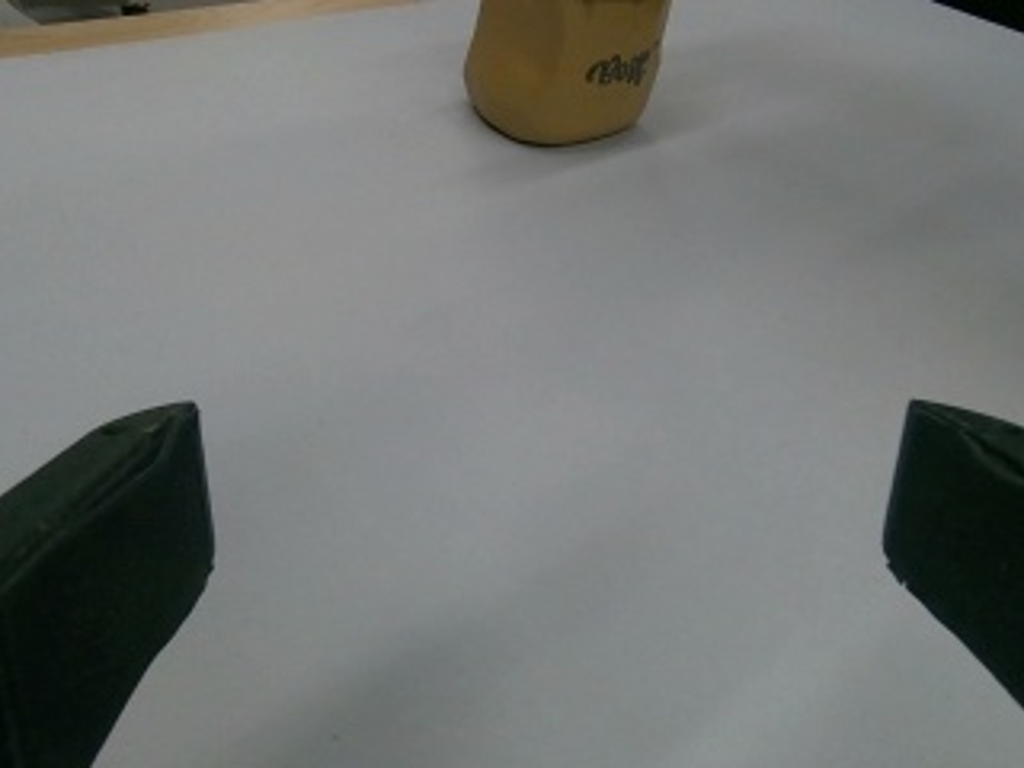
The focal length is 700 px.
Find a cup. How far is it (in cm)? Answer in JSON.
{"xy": [568, 65], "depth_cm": 27.3}
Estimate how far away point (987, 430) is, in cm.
7.7
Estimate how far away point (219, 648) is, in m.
0.137
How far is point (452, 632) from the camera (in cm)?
14.4
